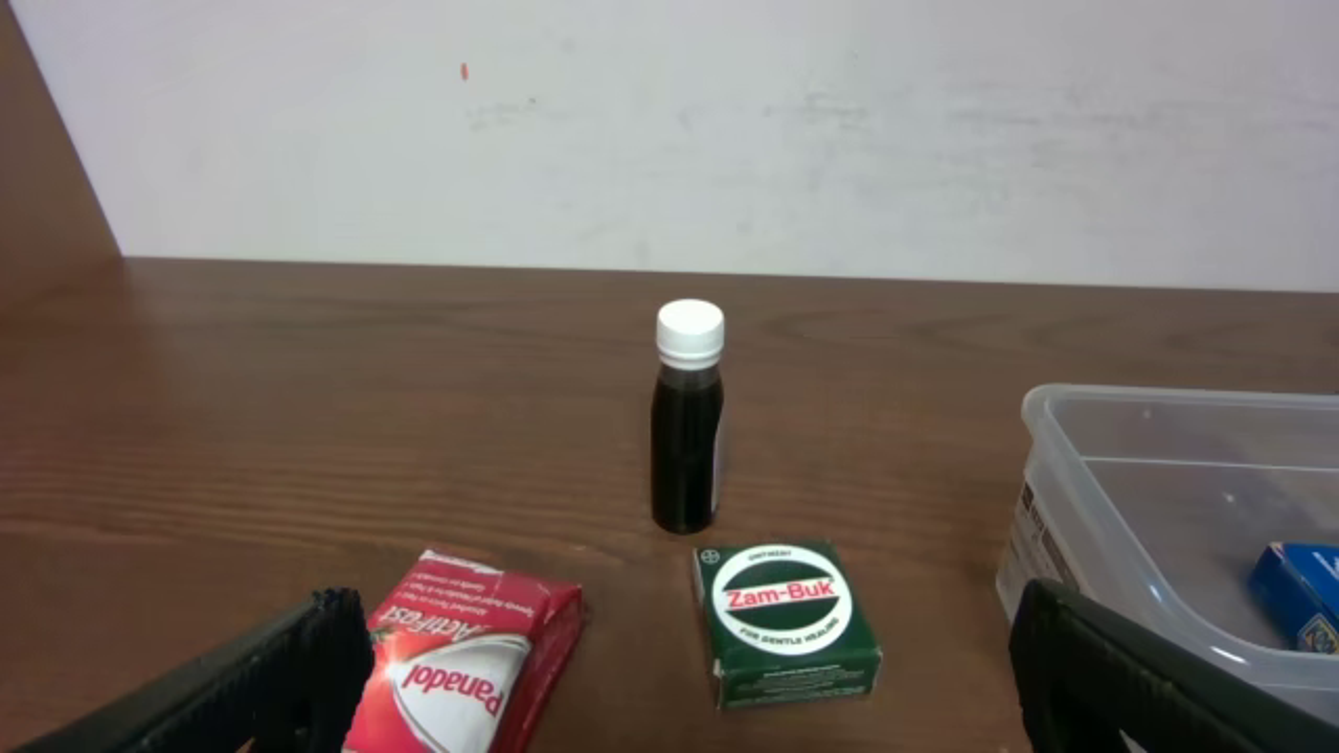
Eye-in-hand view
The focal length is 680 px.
1. Which is the smaller object in reality, the green Zam-Buk box @ (798,651) or the white cap @ (691,321)?
the white cap
2. On screen, relative to the white cap @ (691,321), is the container @ (1178,477) up or down?
down
3. Across the image, toward the container @ (1178,477), which way does the green Zam-Buk box @ (798,651) need to go? Left or right?
right
4. On screen, is the green Zam-Buk box @ (798,651) positioned down or up compared with the white cap @ (691,321)?
down
5. In the photo, does the container @ (1178,477) lie right or left of the white cap @ (691,321)?
right
